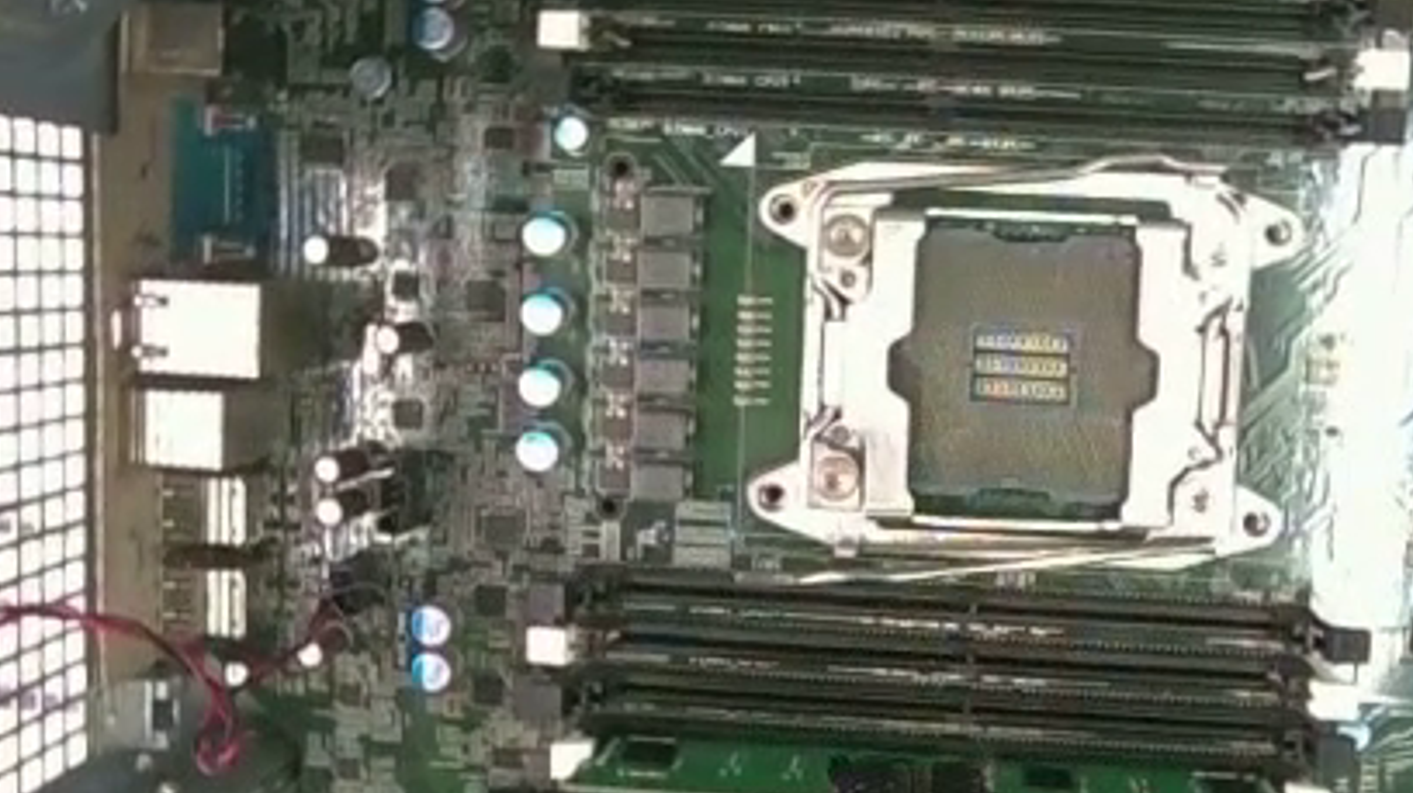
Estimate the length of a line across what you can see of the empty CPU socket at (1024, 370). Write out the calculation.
Real size ≈ 7.0 cm
Edges: (1023, 543), (1026, 180)
Size in the image = √((1026 - 1023)² + (543 - 180)²) = 363 px
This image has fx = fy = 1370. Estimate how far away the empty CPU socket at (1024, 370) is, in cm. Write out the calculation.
Depth = focal length × real size / size in the image = 1370 × 7.0 / 363 = 26.4 cm
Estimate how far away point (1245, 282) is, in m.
0.259
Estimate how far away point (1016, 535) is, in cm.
26.7
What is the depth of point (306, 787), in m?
0.282
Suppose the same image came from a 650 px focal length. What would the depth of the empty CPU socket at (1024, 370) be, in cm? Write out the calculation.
Depth = focal length × real size / size in the image = 650 × 7.0 / 363 = 12.5 cm
